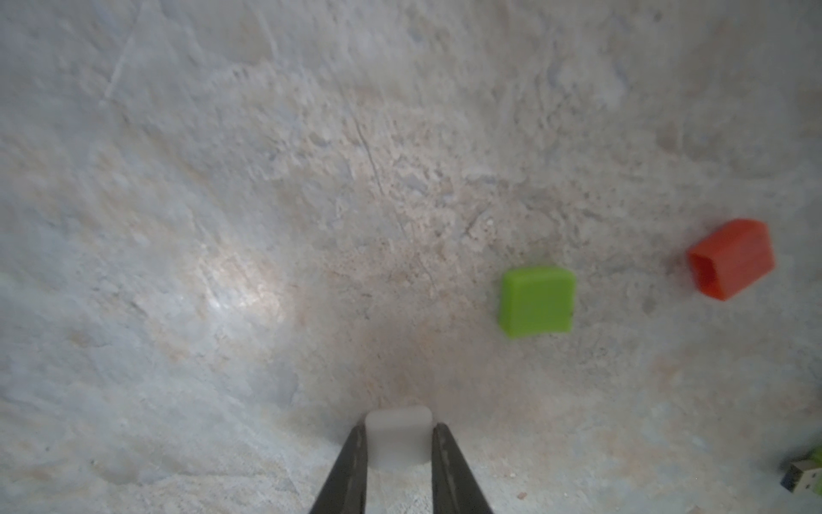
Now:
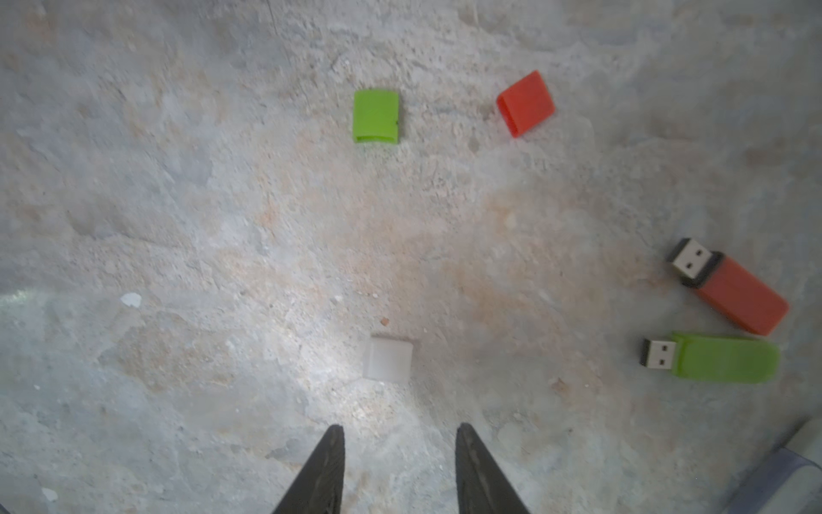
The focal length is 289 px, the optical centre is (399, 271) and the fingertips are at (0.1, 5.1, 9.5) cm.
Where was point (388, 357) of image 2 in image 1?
out of view
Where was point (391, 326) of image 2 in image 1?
[529, 498]
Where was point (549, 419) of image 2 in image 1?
out of view
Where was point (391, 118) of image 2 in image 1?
[565, 309]
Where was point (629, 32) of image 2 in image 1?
out of view
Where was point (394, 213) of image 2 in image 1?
[541, 393]
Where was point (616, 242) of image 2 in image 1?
[785, 380]
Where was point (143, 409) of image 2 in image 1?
out of view
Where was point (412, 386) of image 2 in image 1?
out of view
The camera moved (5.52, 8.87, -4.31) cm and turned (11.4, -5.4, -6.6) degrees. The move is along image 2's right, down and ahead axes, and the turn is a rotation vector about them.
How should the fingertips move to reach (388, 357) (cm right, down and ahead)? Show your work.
In image 1: out of view, so can't triangulate
Depth by eye ≈ 13.7 cm
Right of the camera ≈ -0.5 cm
Down from the camera ≈ 3.8 cm
Offset = (right, down, depth) − fingertips = (-0.5, 3.8, 13.7) − (0.1, 5.1, 9.5) = (-0.6, -1.3, 4.2) cm
Would closing now pinch that exact spot? no
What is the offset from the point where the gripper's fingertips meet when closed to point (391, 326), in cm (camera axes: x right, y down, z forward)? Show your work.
In image 1: (529, 498)
Lens distortion: small
Without the rotation = (529, 498) rotated by (-11.4, 5.4, 6.6) degrees = (559, 648)
Shift in y = 648 − 326 = 322 px
Pixels from centre = 648 − 271 = 377 px
Depth = (focal length × move down − pixels from centre × move ahead) / shift = (289 × 8.87 − 377 × (-4.31)) / 322 = (2563.43 − (-1624.87)) / 322 = 4188.3 / 322 = 13.0 cm
Right of the camera ≈ -0.4 cm
Down from the camera ≈ 2.3 cm
Offset = (right, down, depth) − fingertips = (-0.4, 2.3, 13.0) − (0.1, 5.1, 9.5) = (-0.5, -2.8, 3.5) cm
Would closing now pinch that exact spot? no
